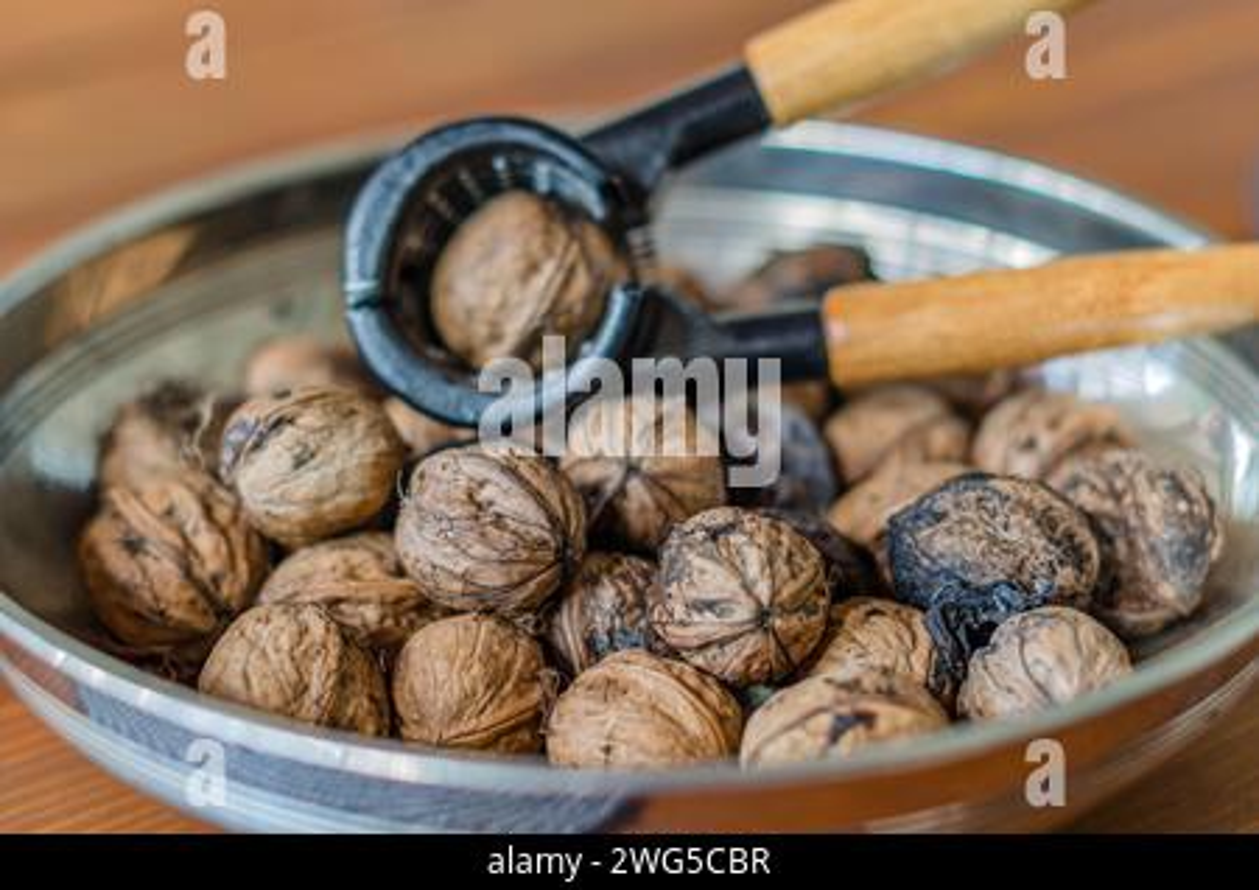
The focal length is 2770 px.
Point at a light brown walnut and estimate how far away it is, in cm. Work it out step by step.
Location: (837, 717)
Opposite edges: (745, 737), (933, 701)
Span in the image = √((933 - 745)² + (737 - 701)²) = 191 px
Physical span ≈ 3.4 cm
Distance from the camera = focal length · physical span / span in the image = 2770 · 3.4 / 191 = 49.3 cm
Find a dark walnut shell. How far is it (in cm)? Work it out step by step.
Location: (989, 558)
Opposite edges: (893, 580), (1092, 533)
Span in the image = √((1092 - 893)² + (580 - 533)²) = 204 px
Physical span ≈ 4.0 cm
Distance from the camera = focal length · physical span / span in the image = 2770 · 4.0 / 204 = 54.3 cm
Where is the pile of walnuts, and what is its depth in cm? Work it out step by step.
Location: (633, 547)
Opposite edges: (88, 538), (1204, 563)
Span in the image = √((1204 - 88)² + (563 - 538)²) = 1116 px
Physical span ≈ 22.0 cm
Distance from the camera = focal length · physical span / span in the image = 2770 · 22.0 / 1116 = 54.6 cm
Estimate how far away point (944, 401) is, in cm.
62.6
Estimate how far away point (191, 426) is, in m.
0.614
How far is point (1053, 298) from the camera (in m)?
0.568
